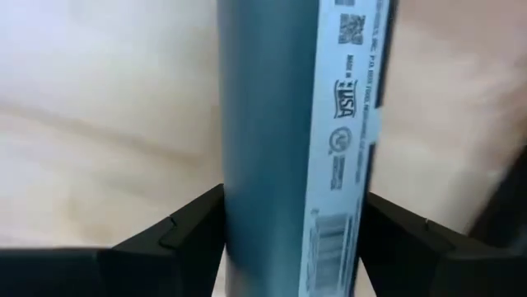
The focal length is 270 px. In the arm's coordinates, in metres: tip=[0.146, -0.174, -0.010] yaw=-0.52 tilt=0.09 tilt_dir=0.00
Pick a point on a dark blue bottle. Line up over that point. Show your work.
Dark blue bottle: at (293, 124)
Going straight down, the gripper lands at: (289, 195)
Error right in the picture ≈ -0.007 m
Error up in the picture ≈ 0.039 m
Picture right, in the arm's axes = (cos(yaw), sin(yaw)) = (cos(-0.52), sin(-0.52)) = (0.868, -0.497)
Picture up, in the arm's axes = (-sin(yaw), cos(yaw)) = (0.497, 0.868)
Move = error right × picture right + error up × picture up = -0.007 × (0.868, -0.497) + 0.039 × (0.497, 0.868) = (0.013, 0.037) m
Goal = tip + move = (0.146, -0.174) + (0.013, 0.037) = (0.159, -0.137) m
Length of the move = √(0.013² + 0.037²) = 0.039 m
Lined up already (within 0.02 m)? 0.039 ≥ 0.02, so no
